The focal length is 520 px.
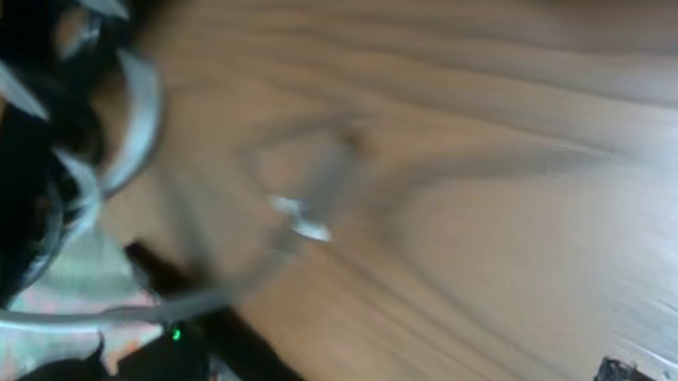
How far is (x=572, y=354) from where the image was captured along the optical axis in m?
0.14

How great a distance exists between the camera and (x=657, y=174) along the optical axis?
10.2 centimetres

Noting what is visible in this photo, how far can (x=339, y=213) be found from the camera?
8.19 inches

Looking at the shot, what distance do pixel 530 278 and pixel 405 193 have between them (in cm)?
4.8

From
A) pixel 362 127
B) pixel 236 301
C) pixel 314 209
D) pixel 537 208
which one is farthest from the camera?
pixel 236 301

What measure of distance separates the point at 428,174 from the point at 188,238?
0.968 feet

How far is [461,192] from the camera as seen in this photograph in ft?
0.48

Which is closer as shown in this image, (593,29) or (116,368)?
(593,29)

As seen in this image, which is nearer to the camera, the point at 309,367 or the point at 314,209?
the point at 314,209

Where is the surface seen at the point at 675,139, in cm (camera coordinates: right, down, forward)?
(6.3, -1.0, 9.7)

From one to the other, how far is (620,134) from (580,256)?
0.111 ft

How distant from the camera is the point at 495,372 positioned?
0.17 m

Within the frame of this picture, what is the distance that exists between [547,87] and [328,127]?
0.292 ft

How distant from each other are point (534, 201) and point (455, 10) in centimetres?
5.0

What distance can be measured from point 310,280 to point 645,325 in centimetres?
16.7

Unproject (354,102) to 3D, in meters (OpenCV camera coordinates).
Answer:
(0.005, -0.028, 0.170)

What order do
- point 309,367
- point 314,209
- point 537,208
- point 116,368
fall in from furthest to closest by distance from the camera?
point 116,368 → point 309,367 → point 314,209 → point 537,208

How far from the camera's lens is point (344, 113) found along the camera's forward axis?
177 millimetres

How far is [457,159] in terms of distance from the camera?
5.67 inches

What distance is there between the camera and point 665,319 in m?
0.11

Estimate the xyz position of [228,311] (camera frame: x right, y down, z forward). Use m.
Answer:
(-0.088, 0.097, 0.414)

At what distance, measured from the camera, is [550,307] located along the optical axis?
13.9 centimetres

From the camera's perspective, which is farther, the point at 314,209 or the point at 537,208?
the point at 314,209
